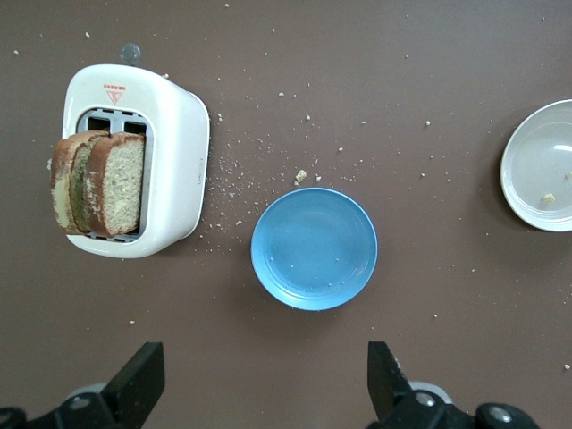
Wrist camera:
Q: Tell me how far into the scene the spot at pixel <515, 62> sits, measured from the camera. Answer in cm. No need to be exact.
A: 52cm.
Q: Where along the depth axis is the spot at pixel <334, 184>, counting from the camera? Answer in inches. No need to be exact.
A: 22in.
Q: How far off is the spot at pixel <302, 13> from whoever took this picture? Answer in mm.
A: 513mm.
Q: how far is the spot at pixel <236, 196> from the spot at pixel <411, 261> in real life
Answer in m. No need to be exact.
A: 0.30m.
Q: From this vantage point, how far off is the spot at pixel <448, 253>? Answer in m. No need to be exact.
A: 0.56m.
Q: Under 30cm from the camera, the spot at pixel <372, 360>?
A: Yes.
